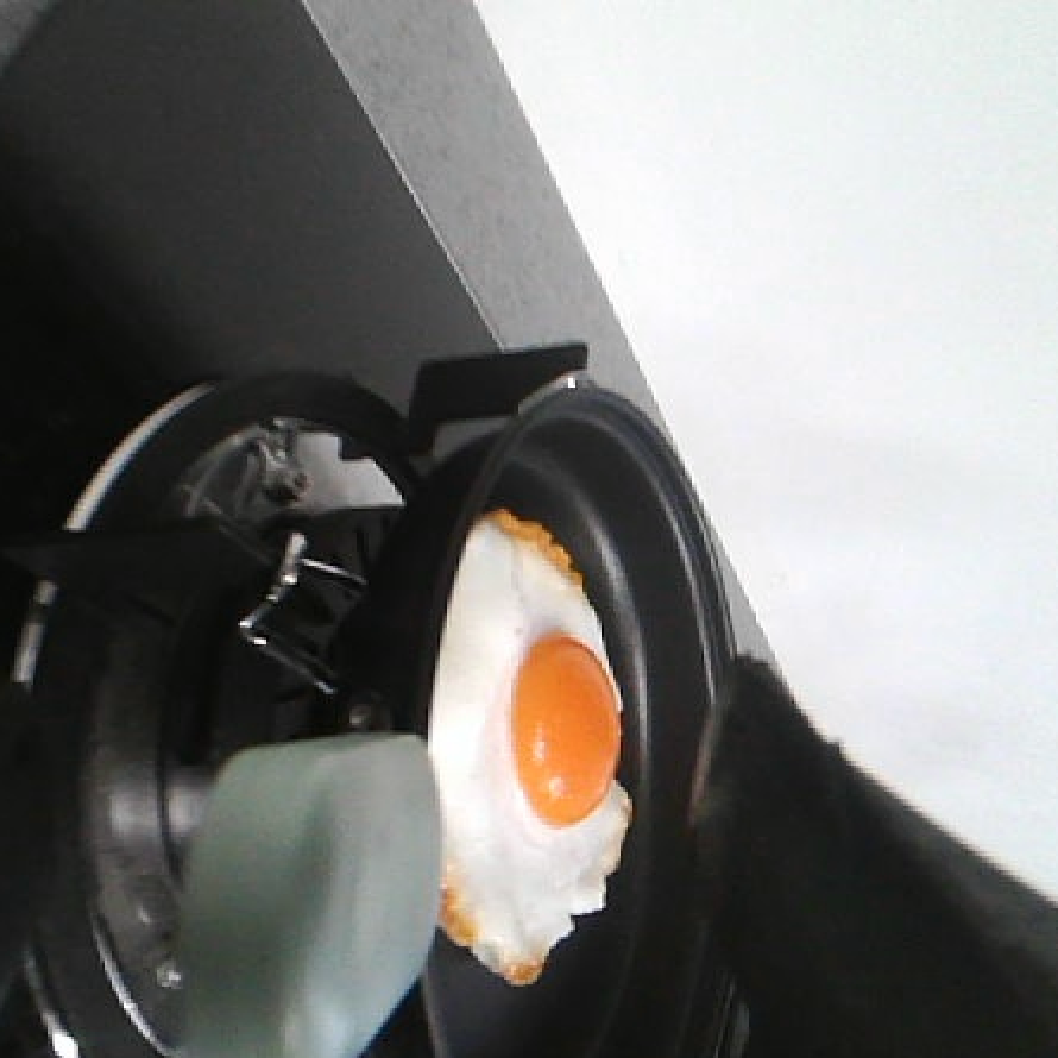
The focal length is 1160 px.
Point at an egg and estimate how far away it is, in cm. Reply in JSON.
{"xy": [529, 695], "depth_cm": 23.9}
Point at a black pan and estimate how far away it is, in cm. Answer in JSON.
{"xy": [595, 1052], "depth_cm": 26.2}
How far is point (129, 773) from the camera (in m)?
0.227
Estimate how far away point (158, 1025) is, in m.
0.228
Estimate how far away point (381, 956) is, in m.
0.120
